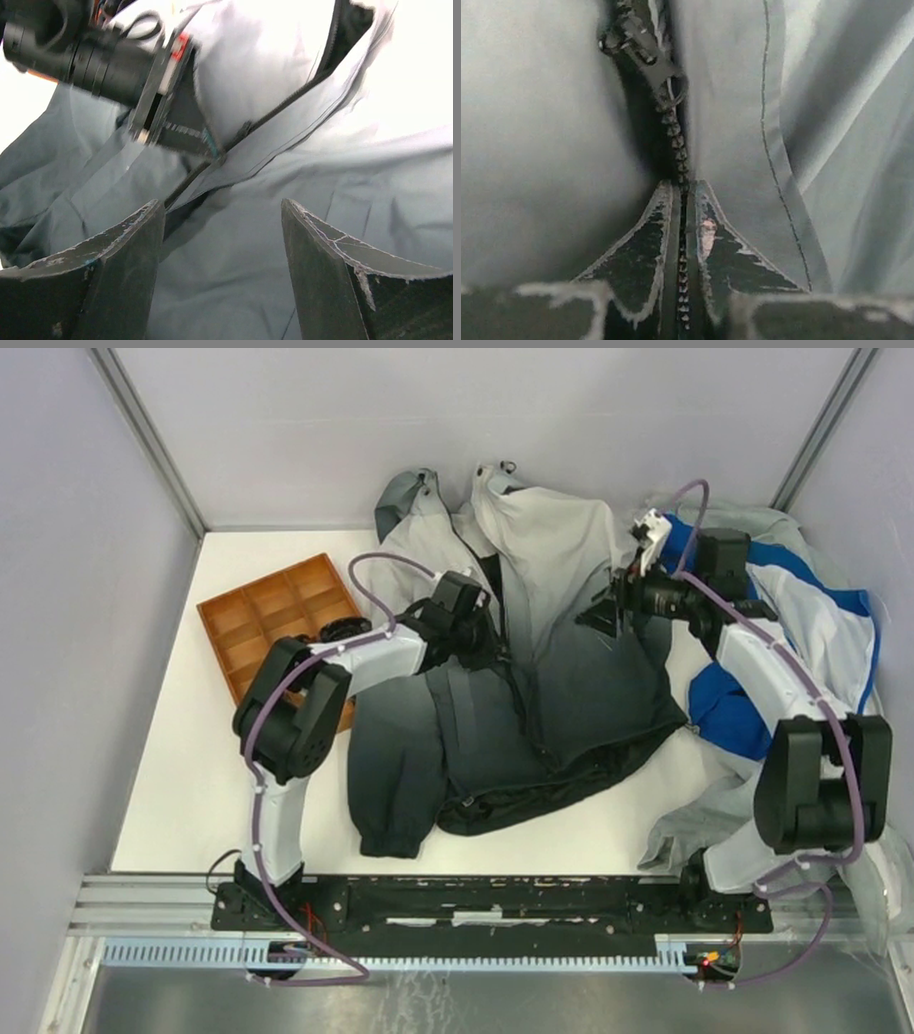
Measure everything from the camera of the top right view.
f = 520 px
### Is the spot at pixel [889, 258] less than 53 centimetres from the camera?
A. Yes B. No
A. Yes

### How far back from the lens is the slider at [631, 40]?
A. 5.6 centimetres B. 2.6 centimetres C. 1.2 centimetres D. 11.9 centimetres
D. 11.9 centimetres

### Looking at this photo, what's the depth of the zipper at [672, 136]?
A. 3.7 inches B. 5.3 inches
B. 5.3 inches

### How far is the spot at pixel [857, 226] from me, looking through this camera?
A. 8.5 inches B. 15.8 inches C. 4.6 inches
A. 8.5 inches

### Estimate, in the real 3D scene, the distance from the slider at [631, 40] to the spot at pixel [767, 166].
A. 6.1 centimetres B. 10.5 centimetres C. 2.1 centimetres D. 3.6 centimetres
A. 6.1 centimetres

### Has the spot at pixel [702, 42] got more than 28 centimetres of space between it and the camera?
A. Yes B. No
B. No

